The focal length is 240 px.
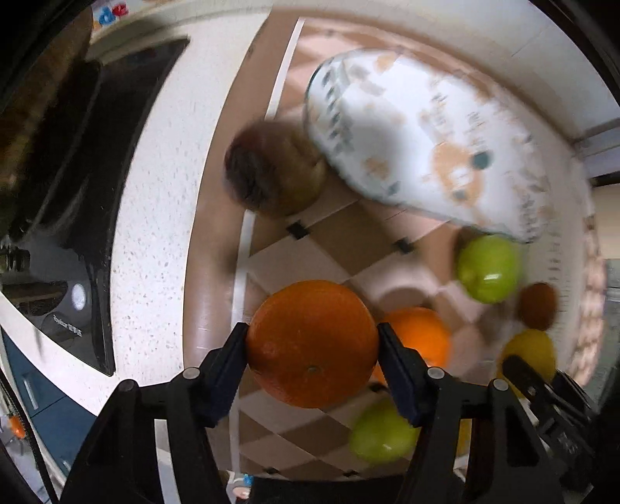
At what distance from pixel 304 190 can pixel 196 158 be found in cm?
10.6

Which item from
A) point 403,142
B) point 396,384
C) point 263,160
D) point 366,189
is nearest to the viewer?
point 396,384

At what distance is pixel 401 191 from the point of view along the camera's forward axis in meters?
0.166

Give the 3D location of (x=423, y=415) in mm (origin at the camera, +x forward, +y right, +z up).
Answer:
(60, 36, -50)

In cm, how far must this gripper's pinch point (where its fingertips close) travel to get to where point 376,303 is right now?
6.9

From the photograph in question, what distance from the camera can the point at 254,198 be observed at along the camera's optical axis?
5.19 inches

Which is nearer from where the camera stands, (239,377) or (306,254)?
(239,377)

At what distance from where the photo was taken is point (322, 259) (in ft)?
0.576

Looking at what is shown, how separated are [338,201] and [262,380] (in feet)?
0.443

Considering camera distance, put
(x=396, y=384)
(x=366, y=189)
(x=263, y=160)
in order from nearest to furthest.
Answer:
(x=396, y=384)
(x=263, y=160)
(x=366, y=189)

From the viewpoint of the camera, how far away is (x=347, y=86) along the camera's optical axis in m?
0.167

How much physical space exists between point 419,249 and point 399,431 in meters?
0.144

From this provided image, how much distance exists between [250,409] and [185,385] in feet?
0.441

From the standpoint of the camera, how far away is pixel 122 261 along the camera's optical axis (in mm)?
165

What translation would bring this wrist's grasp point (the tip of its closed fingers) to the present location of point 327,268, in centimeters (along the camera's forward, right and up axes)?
(4.5, 1.2, 3.1)

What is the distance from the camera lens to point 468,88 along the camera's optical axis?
0.160 m

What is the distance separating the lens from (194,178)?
0.169 m

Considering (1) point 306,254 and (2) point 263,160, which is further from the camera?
(1) point 306,254

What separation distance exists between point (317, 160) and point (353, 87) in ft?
0.328

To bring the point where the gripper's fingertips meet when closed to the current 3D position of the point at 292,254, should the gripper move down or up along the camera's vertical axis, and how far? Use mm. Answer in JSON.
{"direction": "up", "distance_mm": 41}

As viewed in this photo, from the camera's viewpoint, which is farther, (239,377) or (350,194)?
(350,194)

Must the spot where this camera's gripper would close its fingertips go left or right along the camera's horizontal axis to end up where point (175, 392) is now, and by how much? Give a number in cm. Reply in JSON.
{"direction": "left", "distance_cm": 4.6}

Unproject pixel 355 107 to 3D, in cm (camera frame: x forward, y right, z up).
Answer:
(16.9, 3.7, 13.2)

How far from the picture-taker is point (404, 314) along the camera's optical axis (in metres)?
0.144

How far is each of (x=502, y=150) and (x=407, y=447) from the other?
1.002ft

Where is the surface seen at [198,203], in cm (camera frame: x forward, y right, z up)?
(16.9, -9.0, 4.7)

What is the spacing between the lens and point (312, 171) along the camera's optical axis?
141 millimetres
